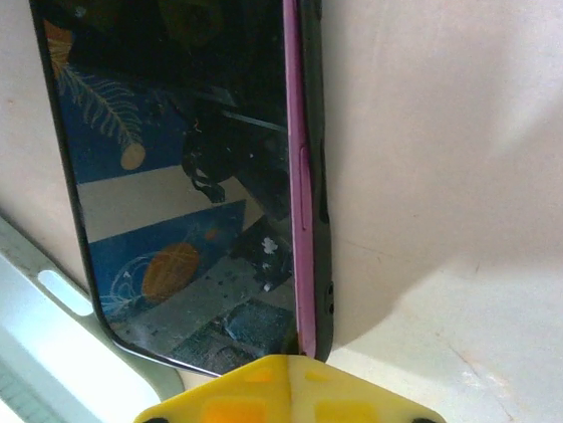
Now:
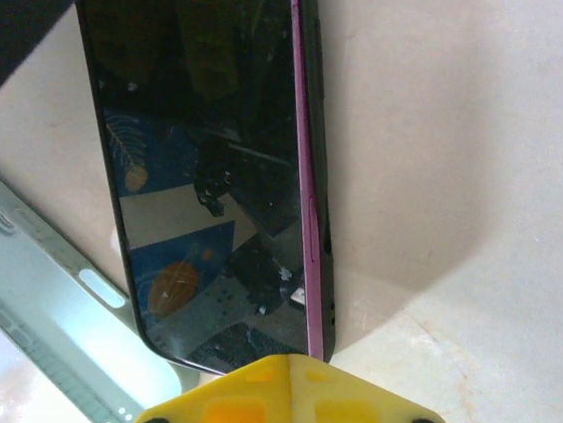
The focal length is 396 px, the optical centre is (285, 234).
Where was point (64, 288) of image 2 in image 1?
[21, 294]
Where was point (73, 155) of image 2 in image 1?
[35, 137]
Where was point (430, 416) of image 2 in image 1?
on the gripper
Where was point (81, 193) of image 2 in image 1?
[44, 184]
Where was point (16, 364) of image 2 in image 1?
out of view
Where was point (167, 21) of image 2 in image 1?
out of view
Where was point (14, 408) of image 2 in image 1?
out of view
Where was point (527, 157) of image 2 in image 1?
out of view
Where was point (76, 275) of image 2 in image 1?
[35, 278]
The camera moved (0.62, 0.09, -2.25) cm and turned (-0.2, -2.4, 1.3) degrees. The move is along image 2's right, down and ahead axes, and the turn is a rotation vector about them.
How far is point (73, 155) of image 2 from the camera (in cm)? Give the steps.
Match in image 1: (35, 137)
Lens distortion: small
Corrected for the turn = (35, 137) rotated by (0.2, 2.4, -1.3) degrees = (55, 143)
Shift in x = 55 − 73 = -18 px
Pixels from centre = 55 − 285 = -230 px
Depth = (focal length × move right − pixels from centre × move ahead) ÷ shift = (396 × 0.62 − (-230) × (-2.25)) ÷ (-18) = (245.52 − 517.5) ÷ (-18) = -271.98 ÷ (-18) = 15.1 cm
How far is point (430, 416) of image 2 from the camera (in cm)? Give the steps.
Match in image 1: it moves with the camera, so can't triangulate
Estimated depth ≈ 6.6 cm
